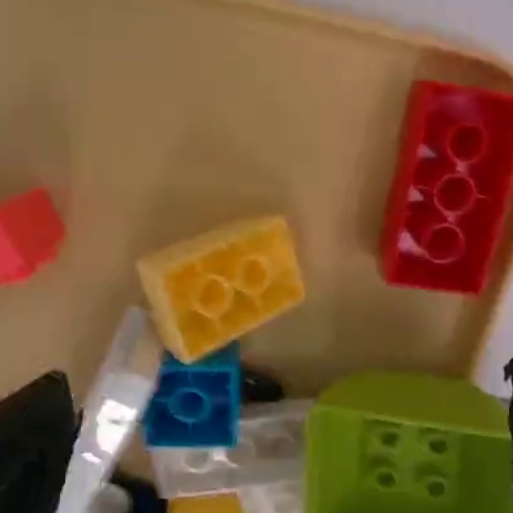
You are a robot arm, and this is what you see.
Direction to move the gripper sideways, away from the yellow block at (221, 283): right.
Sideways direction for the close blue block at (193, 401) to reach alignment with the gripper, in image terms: right.
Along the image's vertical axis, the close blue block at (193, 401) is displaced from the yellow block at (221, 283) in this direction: down.
